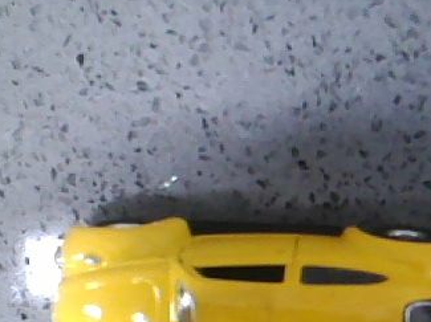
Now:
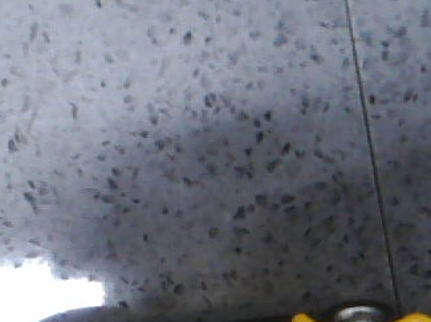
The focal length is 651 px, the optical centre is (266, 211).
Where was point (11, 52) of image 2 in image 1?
out of view
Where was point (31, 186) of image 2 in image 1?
out of view
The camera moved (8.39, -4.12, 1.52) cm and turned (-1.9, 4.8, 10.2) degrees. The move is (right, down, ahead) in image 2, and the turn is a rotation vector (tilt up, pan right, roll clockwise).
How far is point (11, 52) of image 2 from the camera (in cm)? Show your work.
In image 1: out of view, so can't triangulate
Estimated depth ≈ 13.9 cm
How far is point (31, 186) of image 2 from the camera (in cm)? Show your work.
In image 1: out of view, so can't triangulate
Estimated depth ≈ 14.5 cm
